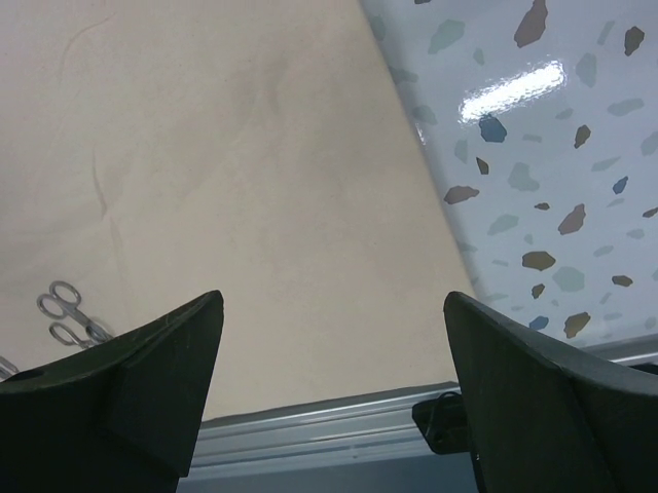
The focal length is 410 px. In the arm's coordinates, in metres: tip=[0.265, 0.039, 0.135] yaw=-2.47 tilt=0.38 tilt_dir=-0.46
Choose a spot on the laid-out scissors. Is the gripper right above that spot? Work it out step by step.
Laid-out scissors: at (97, 334)
Where the gripper would land: (368, 181)
Error right in the picture: about -0.252 m
Error up in the picture: about -0.168 m
Picture right, in the arm's axes = (cos(yaw), sin(yaw)) = (cos(-2.47), sin(-2.47)) = (-0.783, -0.622)
Picture up, in the arm's axes = (-sin(yaw), cos(yaw)) = (0.622, -0.783)
Move = error right * picture right + error up * picture up = -0.252 * (-0.783, -0.622) + (-0.168) * (0.622, -0.783) = (0.093, 0.288) m
Target = tip + move = (0.265, 0.039) + (0.093, 0.288) = (0.358, 0.327) m
Distance to move = sqrt(0.093^2 + 0.288^2) = 0.303 m
Lined up (within 0.02 m)? 0.303 >= 0.02, so no
